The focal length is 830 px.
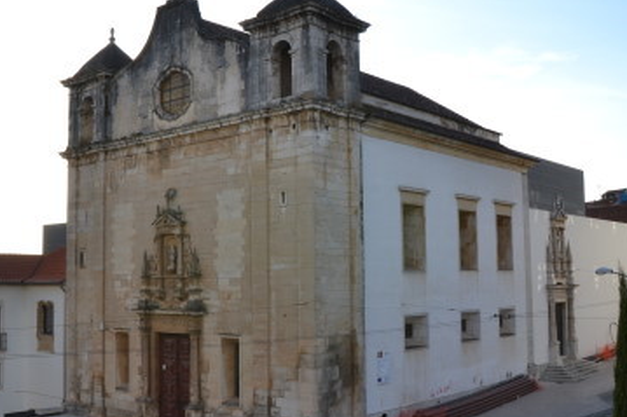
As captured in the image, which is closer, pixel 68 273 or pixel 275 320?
pixel 275 320

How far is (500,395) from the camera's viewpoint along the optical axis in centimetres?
3563

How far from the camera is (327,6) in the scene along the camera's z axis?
94.7 feet

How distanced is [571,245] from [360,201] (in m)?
20.3

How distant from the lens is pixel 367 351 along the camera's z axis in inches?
1149

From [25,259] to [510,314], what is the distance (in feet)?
78.1

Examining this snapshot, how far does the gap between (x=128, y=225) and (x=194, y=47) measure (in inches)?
315

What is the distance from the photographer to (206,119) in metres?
31.3

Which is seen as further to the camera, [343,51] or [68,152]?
[68,152]

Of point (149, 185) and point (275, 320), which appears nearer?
point (275, 320)

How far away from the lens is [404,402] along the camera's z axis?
101ft

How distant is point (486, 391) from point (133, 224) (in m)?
16.5

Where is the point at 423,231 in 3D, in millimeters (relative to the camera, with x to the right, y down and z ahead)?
(4299, 884, 32624)

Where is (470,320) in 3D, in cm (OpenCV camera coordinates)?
(672, 478, 3575)

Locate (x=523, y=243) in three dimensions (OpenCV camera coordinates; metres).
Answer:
(9.99, 1.66, 39.90)

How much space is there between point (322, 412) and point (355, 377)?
2.04 metres

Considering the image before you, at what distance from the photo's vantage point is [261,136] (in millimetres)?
29300

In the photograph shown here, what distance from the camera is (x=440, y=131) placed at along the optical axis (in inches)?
1345

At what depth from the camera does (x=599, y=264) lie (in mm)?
49082

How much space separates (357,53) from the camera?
98.6 ft

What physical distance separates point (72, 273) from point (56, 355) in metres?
4.21
